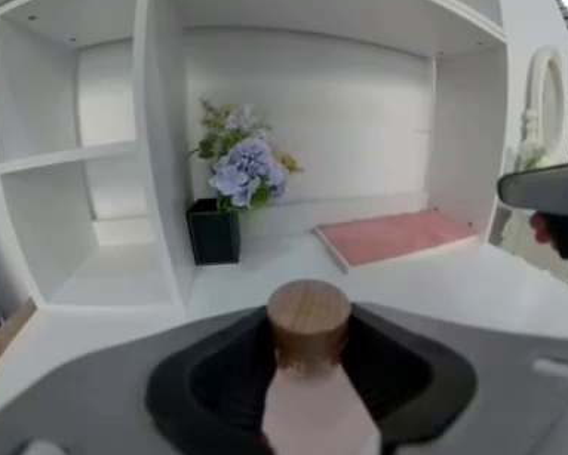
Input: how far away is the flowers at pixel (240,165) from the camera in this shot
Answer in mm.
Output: Somewhere near 308 millimetres.
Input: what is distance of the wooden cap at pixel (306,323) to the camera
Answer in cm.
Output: Maybe 9.6 centimetres.
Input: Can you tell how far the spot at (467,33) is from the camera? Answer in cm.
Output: Approximately 28.2 centimetres.
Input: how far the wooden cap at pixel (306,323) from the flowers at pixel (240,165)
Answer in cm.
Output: Best guess: 26.0 centimetres.
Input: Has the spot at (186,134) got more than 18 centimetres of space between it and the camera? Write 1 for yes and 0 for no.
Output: 1
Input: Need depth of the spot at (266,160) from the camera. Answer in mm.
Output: Close to 327 millimetres.
